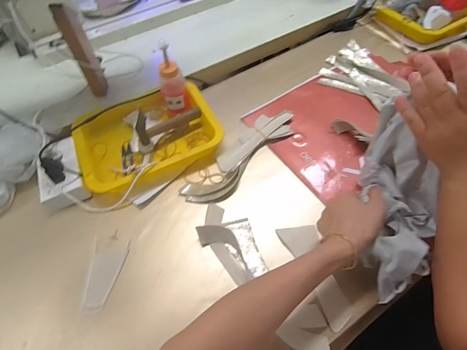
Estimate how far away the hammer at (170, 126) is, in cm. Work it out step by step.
Edge pixels: (137, 119), (201, 114)
Physical size across the line of sight ≈ 12.3 cm
Size in the image = √((201 - 137)² + (119 - 114)²) = 64 px
Focal length ≈ 290 px
Depth = focal length × physical size / size in the image = 290 × 12.3 / 64 = 55.7 cm
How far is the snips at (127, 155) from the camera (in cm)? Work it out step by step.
Edge pixels: (124, 143), (126, 169)
Physical size across the line of sight ≈ 4.8 cm
Size in the image = √((126 - 124)² + (169 - 143)²) = 26 px
Depth = focal length × physical size / size in the image = 290 × 4.8 / 26 = 53.5 cm
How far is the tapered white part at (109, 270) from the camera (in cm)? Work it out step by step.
Edge pixels: (112, 237), (95, 312)
Physical size across the line of sight ≈ 11.8 cm
Size in the image = √((112 - 95)² + (312 - 237)²) = 77 px
Depth = focal length × physical size / size in the image = 290 × 11.8 / 77 = 44.4 cm
